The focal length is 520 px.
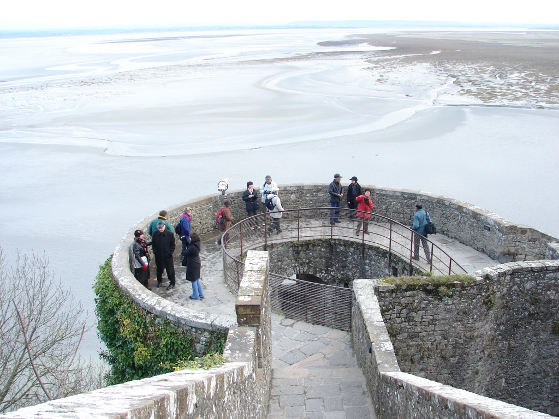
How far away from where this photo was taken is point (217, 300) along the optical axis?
9.45m

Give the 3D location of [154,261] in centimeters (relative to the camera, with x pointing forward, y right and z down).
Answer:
(1091, -261, 107)

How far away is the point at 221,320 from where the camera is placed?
22.8 feet

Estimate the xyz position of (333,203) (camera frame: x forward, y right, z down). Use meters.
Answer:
(12.21, 1.25, -0.15)

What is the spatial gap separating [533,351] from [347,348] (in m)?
3.42

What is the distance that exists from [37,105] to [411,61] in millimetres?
37584

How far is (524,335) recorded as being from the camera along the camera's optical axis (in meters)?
8.91

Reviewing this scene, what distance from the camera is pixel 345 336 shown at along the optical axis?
8.55m

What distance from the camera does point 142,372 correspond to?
8.38 metres

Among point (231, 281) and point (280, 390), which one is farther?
point (231, 281)

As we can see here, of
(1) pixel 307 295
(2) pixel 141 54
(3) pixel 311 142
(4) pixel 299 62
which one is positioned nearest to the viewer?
(1) pixel 307 295

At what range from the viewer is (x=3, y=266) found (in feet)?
47.9

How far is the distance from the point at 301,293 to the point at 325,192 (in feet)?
14.8

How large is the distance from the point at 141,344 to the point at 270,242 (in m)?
4.24

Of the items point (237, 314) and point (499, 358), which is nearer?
point (237, 314)

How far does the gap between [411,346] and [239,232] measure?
4.78 m

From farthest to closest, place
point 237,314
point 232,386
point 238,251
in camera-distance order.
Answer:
1. point 238,251
2. point 237,314
3. point 232,386

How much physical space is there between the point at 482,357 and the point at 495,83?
115ft

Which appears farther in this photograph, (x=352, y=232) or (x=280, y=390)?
(x=352, y=232)

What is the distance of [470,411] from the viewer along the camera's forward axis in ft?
12.3

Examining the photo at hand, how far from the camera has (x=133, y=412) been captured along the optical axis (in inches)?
107

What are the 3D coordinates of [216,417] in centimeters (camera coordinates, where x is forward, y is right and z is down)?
(411, -49, 163)

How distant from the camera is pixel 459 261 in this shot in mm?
10586
